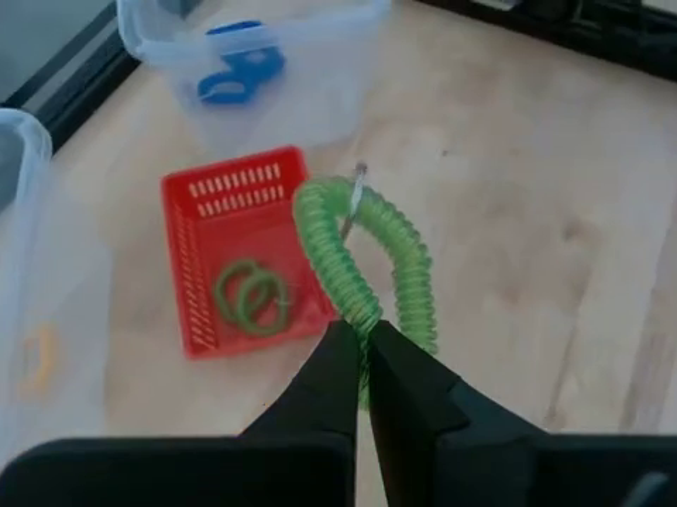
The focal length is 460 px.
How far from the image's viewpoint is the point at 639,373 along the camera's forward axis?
34.5cm

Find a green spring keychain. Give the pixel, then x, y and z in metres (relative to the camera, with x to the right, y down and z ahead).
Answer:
(339, 265), at (0.000, 0.003, 0.104)

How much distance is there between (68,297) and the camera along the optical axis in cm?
35.8

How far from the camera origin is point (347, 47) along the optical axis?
0.32 metres

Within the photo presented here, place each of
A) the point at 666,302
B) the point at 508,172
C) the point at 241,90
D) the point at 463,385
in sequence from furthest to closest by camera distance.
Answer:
the point at 508,172 > the point at 666,302 > the point at 241,90 > the point at 463,385

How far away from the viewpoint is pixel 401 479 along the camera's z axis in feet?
0.24

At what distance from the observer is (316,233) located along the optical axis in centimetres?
10.8

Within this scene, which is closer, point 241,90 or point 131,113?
point 241,90

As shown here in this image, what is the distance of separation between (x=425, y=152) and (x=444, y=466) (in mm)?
402

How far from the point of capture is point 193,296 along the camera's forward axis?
1.068 feet

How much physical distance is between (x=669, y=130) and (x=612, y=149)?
0.207 ft

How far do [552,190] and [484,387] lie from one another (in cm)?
19.2

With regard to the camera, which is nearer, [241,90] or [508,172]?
[241,90]

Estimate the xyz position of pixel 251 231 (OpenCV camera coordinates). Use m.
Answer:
(-0.074, -0.019, 0.386)

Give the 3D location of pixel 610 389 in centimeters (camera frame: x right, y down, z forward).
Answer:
(19.7, 9.9, 34.0)

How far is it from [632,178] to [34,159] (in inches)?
18.46

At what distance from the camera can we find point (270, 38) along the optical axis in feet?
0.95

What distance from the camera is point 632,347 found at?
0.35 metres
